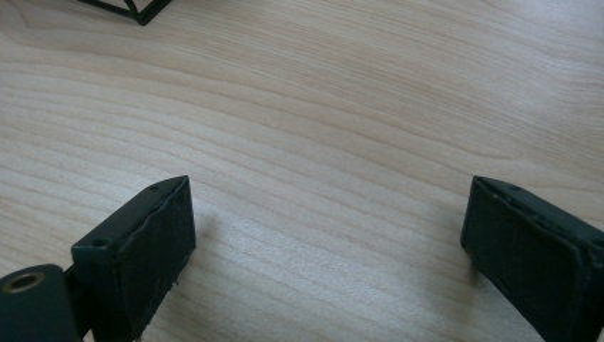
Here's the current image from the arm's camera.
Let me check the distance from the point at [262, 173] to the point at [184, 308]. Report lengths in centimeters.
In the real scene, the point at [262, 173] and the point at [184, 308] are separated by 4.8 centimetres, point to point.
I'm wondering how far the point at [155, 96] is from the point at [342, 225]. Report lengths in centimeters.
The actual distance between the point at [342, 225] and the point at [155, 96] is close to 9.2 centimetres.
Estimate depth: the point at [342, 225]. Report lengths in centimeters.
As far as I can tell, the point at [342, 225] is 10.0 centimetres from the camera.
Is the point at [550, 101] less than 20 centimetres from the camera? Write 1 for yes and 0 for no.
1
